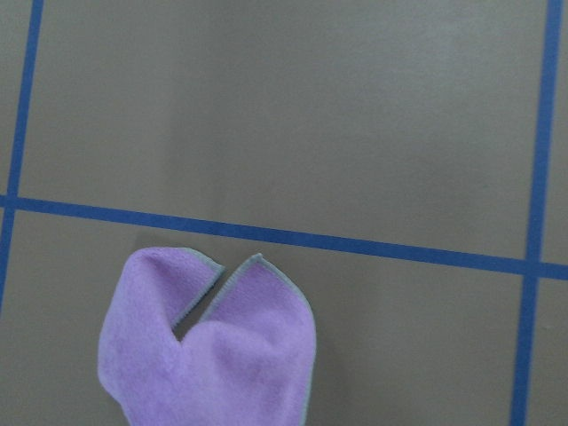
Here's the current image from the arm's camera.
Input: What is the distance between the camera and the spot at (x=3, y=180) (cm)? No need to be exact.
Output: Roughly 33 cm.
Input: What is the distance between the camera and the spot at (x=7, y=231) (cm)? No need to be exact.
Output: Roughly 33 cm.
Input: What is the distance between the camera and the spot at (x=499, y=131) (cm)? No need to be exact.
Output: Roughly 28 cm.
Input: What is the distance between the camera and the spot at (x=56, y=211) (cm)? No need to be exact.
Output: Roughly 32 cm.
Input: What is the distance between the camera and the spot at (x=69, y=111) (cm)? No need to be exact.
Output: Roughly 33 cm.
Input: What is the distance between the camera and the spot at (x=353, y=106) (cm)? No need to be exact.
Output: Roughly 30 cm.
